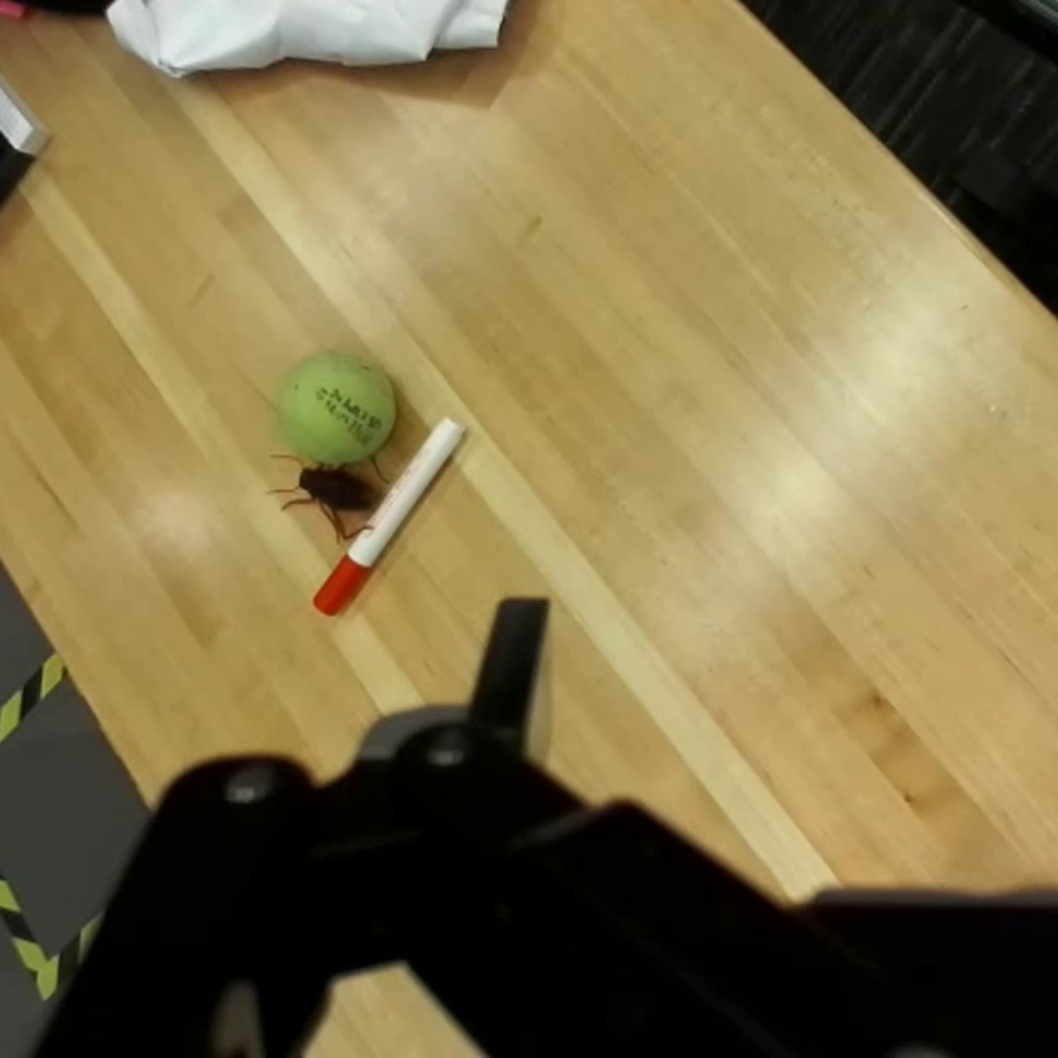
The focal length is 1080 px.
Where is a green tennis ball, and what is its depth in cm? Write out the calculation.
Location: (337, 409)
Opposite edges: (278, 409), (394, 409)
Apparent span = 394 - 278 = 116 px
True span ≈ 6.1 cm
Depth = focal length × true span / apparent span = 1080 × 6.1 / 116 = 56.8 cm
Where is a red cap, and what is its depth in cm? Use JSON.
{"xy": [343, 582], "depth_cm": 62.1}
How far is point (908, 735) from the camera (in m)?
0.534
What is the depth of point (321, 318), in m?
0.656
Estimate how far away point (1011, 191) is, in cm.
143.6
